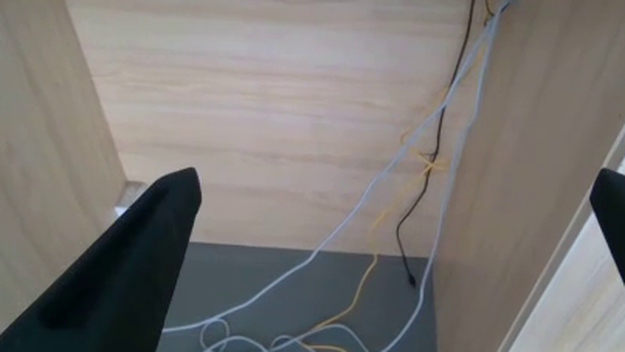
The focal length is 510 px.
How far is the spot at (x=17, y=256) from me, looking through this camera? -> Approximately 29.6 inches.
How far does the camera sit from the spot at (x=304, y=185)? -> Approximately 41.5 inches.
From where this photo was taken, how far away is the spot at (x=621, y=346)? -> Approximately 22.8 inches.
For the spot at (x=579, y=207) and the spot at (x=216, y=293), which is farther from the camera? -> The spot at (x=216, y=293).
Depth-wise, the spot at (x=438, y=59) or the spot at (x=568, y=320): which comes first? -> The spot at (x=568, y=320).
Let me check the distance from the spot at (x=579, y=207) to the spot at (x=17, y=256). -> Approximately 28.7 inches.
